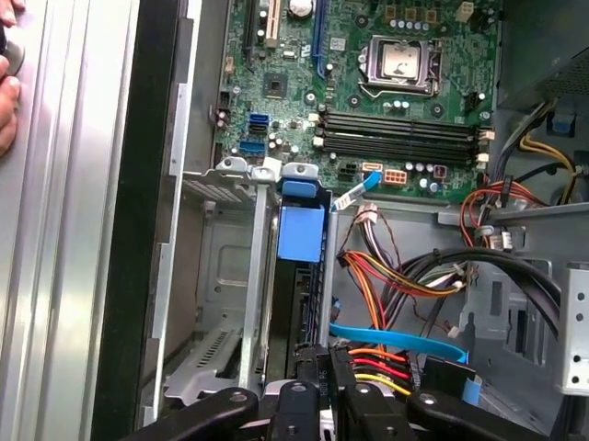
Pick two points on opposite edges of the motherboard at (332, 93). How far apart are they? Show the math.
True size ~ 24.8 cm
Endpoints: (222, 87), (492, 102)
Size in pixels = sqrt((492 - 222)**2 + (102 - 87)**2) = 270 px
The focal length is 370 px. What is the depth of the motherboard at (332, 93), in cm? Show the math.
Depth = focal length * true size / size in pixels = 370 * 24.8 / 270 = 34.0 cm
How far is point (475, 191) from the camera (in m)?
0.306
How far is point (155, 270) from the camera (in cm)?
16.9
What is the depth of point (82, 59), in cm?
34.8
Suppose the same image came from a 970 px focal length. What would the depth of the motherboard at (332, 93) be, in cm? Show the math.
Depth = focal length * true size / size in pixels = 970 * 24.8 / 270 = 89.1 cm
